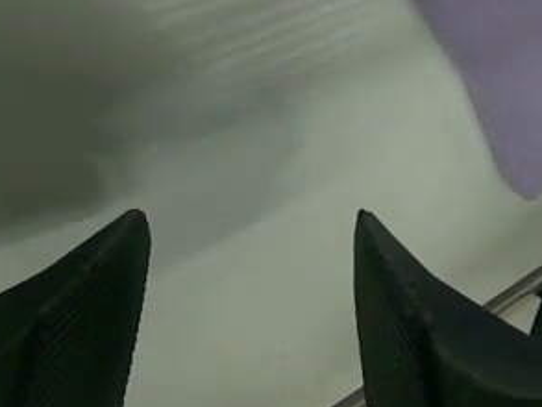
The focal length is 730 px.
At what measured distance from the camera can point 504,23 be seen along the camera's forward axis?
196 mm

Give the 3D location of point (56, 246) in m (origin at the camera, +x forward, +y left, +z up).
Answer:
(0.154, 0.045, -0.009)

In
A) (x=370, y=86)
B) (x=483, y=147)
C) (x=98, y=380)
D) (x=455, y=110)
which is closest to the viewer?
(x=98, y=380)

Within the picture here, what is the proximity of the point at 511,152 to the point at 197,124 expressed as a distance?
0.132 metres

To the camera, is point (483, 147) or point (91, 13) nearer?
point (91, 13)

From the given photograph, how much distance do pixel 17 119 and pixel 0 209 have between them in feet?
0.067

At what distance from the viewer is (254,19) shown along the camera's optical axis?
145mm

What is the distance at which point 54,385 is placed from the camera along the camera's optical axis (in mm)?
91

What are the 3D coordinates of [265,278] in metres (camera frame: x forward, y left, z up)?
(0.206, 0.002, -0.021)

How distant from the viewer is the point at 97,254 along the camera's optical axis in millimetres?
118

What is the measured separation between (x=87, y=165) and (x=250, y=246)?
60 mm

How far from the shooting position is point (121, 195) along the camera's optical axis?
15.5 cm

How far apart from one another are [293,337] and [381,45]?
10.5 cm

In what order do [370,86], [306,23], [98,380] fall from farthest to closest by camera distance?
[370,86] > [306,23] > [98,380]

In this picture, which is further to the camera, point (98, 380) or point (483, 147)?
point (483, 147)

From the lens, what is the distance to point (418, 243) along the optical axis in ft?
0.808

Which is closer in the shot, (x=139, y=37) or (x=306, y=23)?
(x=139, y=37)

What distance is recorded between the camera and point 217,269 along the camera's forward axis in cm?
19.0

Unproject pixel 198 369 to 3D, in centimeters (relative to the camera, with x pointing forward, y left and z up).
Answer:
(21.5, 2.1, -4.8)

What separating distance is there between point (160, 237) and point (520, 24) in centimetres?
11.6

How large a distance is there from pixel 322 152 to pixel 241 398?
0.320 ft

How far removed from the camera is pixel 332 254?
0.219m

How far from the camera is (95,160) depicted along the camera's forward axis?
0.475 ft
